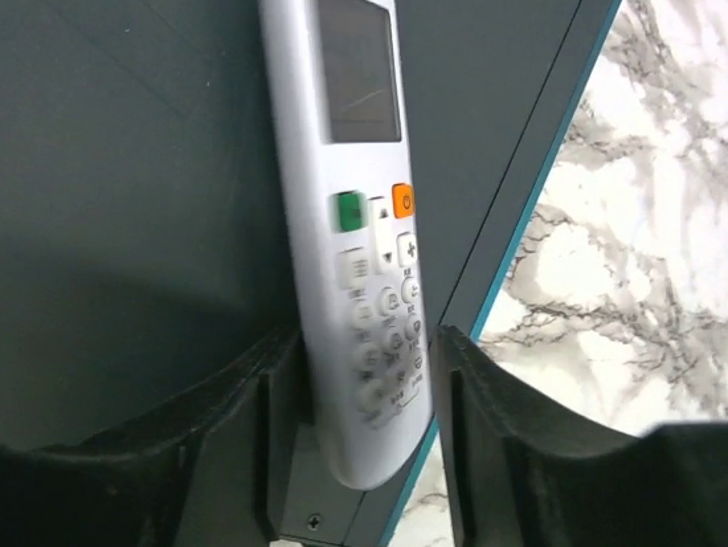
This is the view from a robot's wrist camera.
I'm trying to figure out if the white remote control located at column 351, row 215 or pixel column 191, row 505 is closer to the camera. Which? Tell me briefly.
Pixel column 191, row 505.
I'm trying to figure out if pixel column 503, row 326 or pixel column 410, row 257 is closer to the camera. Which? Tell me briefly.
Pixel column 410, row 257.
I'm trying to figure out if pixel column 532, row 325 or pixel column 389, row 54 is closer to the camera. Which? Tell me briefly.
Pixel column 389, row 54.
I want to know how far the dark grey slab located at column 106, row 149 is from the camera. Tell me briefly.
Maybe 12.7 centimetres.
